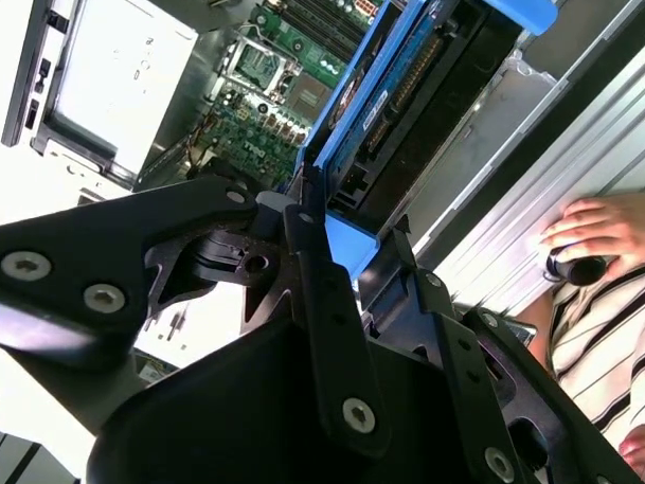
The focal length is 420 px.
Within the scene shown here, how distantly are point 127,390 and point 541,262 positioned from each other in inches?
23.25

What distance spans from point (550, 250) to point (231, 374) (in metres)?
0.554

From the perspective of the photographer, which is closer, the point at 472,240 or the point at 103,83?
the point at 103,83

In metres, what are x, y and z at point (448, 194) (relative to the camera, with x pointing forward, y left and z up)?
(0.376, -0.114, 0.043)

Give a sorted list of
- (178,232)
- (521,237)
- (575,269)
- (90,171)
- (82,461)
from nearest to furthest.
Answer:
(82,461) → (178,232) → (90,171) → (575,269) → (521,237)

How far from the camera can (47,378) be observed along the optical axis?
0.061 metres

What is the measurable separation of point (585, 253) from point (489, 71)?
45.4cm

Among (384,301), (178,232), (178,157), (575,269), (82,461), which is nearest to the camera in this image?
(82,461)

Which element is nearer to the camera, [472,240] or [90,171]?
[90,171]

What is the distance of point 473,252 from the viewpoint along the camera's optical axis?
1.836 ft

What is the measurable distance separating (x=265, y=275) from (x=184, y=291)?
0.022 meters

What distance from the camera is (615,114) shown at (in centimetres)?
45.9

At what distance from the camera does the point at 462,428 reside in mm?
74

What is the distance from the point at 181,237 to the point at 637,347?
72.6 centimetres

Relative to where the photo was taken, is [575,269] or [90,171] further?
[575,269]

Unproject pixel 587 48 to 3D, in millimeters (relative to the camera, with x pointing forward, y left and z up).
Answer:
(283, -182, 133)

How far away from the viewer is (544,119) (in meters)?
0.299

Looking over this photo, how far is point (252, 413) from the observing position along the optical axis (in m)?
0.065

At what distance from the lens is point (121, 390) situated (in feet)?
0.214

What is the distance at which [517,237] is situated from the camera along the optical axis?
21.46 inches

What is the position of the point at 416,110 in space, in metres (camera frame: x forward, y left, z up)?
(0.132, -0.030, 0.041)

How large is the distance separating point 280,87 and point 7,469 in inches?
47.18

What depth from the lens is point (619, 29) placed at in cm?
27.1
